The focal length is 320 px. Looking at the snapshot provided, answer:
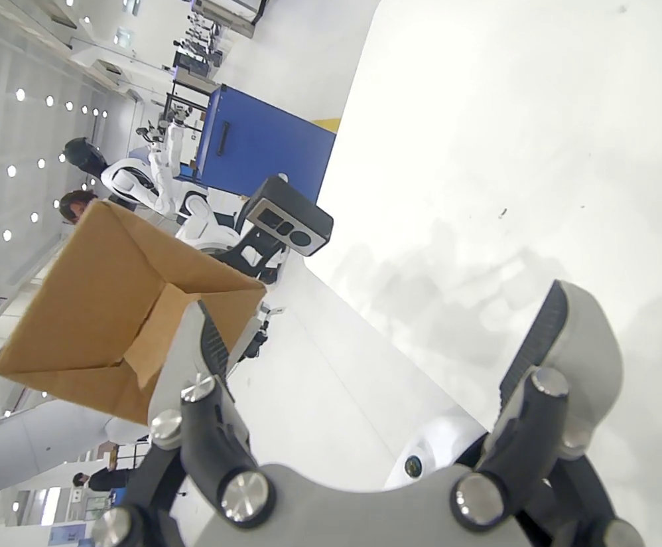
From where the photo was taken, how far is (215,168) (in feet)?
4.547

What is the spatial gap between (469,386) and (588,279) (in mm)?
154

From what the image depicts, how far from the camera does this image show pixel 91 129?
237.91 inches

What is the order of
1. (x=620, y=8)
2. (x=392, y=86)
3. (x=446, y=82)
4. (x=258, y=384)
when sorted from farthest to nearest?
1. (x=258, y=384)
2. (x=392, y=86)
3. (x=446, y=82)
4. (x=620, y=8)

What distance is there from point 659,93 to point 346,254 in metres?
0.438

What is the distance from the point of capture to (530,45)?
1.085 ft

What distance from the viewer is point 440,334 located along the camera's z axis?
0.370 metres

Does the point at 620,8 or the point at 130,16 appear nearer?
the point at 620,8

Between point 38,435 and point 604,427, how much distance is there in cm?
64.0

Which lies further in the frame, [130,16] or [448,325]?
[130,16]

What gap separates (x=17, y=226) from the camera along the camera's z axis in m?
5.321

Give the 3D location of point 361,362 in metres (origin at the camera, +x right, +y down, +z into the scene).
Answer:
(0.163, 0.420, 1.521)

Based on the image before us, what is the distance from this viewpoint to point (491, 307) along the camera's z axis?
1.047 ft

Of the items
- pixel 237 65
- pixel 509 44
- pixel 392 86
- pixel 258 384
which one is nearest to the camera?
pixel 509 44

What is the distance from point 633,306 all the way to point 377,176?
0.401 metres

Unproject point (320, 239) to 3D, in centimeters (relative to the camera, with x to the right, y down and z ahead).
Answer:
(-0.6, -3.1, 27.5)

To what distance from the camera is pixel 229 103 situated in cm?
133.6

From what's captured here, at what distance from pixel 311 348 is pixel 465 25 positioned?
1.745m

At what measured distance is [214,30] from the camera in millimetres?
5317

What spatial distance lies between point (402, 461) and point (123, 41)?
722.0 cm

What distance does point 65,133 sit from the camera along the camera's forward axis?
5.744 m

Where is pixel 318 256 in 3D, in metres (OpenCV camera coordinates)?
(-0.018, -0.040, 0.669)

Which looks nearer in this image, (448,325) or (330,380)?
(448,325)
